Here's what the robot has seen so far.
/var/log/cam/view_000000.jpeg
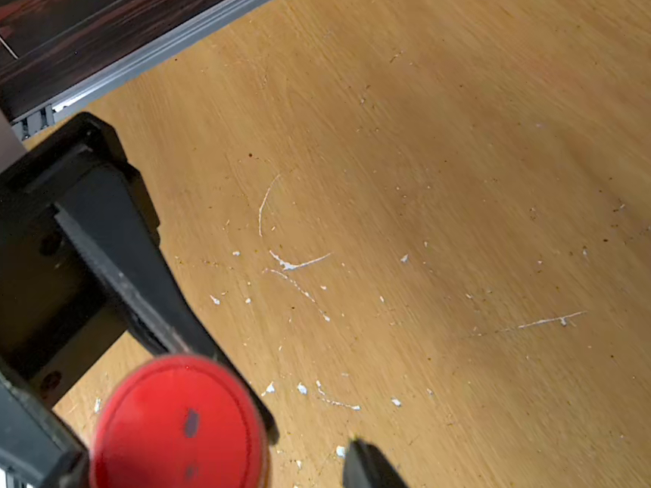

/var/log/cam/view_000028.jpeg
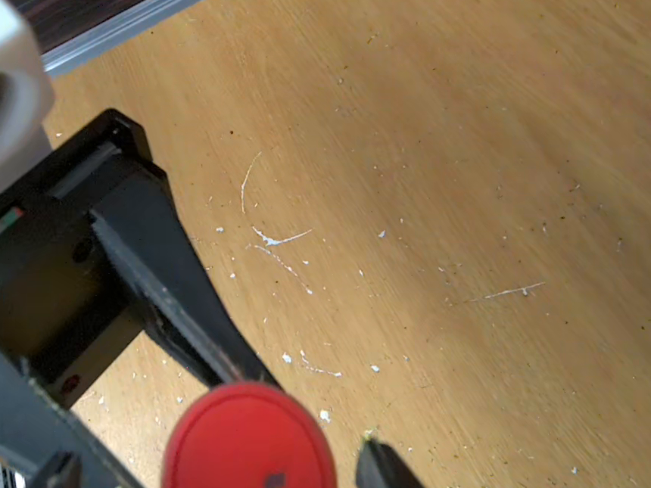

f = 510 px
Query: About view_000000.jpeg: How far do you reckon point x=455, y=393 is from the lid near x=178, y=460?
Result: Somewhere around 337mm.
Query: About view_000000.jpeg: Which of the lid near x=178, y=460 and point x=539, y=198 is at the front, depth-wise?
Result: It's the lid near x=178, y=460.
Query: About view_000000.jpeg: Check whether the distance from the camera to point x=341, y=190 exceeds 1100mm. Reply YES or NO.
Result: NO.
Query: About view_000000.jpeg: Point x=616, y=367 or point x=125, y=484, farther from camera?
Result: Point x=616, y=367 lies farther out.
